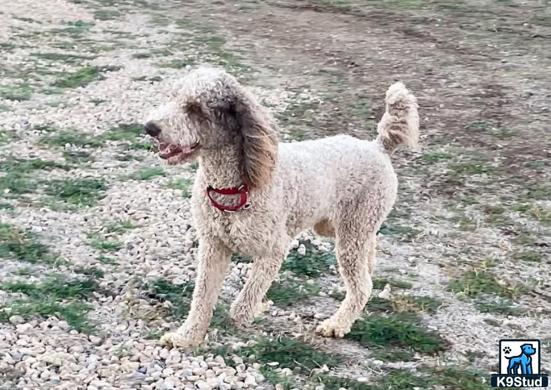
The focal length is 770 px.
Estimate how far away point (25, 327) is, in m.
3.980
